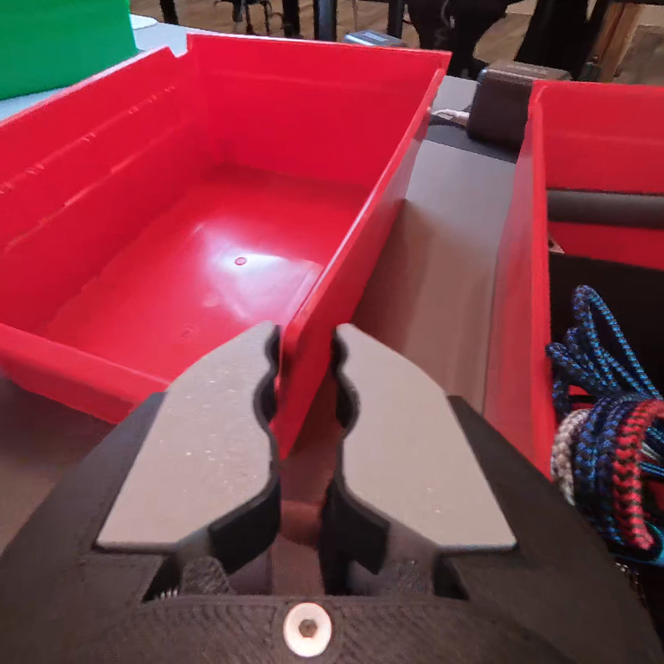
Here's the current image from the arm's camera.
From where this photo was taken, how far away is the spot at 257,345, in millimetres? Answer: That's 111 mm.
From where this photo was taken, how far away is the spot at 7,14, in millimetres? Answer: That's 477 mm.
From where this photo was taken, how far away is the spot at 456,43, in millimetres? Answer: That's 1790 mm.
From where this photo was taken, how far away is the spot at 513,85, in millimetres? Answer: That's 394 mm.
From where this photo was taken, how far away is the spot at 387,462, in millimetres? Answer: That's 77 mm.
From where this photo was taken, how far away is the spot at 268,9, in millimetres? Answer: That's 2597 mm.
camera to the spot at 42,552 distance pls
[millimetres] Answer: Approximately 57 mm.
